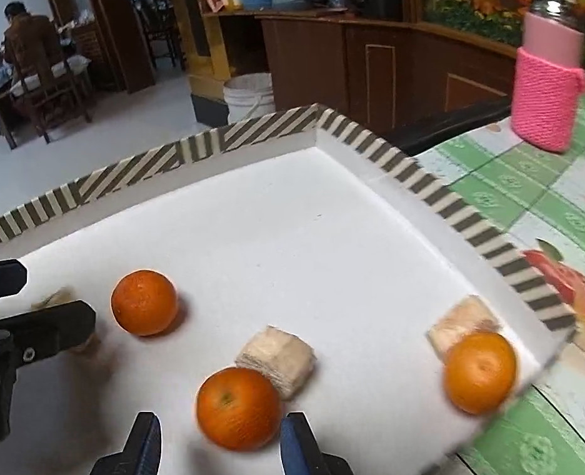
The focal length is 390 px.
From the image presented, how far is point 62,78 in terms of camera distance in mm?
2461

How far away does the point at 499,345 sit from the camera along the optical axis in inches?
5.31

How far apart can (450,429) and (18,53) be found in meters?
3.19

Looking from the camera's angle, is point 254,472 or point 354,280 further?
point 354,280

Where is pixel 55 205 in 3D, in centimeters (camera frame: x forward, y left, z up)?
(20.7, 14.3, 2.7)

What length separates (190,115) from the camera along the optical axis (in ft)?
8.24

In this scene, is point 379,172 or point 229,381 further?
point 379,172

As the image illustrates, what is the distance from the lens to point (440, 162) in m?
0.31

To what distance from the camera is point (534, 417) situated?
144 millimetres

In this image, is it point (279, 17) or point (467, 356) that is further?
point (279, 17)

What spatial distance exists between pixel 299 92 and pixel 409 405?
154.8 centimetres

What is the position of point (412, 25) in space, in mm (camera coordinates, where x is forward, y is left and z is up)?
(1154, -441, 750)

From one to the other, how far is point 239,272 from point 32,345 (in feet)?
0.37

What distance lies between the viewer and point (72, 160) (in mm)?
2203

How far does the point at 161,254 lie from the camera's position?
0.21 m

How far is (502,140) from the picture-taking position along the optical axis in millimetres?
365

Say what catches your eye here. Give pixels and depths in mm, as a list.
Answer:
- beige chunk (277, 361): 137 mm
- orange (238, 408): 115 mm

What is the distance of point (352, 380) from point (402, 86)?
140.1 centimetres
